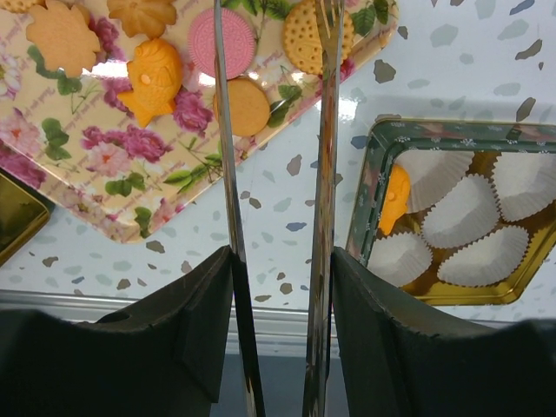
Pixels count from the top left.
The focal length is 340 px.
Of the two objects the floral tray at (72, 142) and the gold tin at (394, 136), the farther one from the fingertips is the floral tray.
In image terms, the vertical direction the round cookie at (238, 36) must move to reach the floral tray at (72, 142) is down.
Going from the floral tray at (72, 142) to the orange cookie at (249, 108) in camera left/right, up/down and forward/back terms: 14.1 cm right, 2.2 cm up and 1.4 cm back.
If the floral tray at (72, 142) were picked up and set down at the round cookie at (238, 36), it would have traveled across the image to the right.
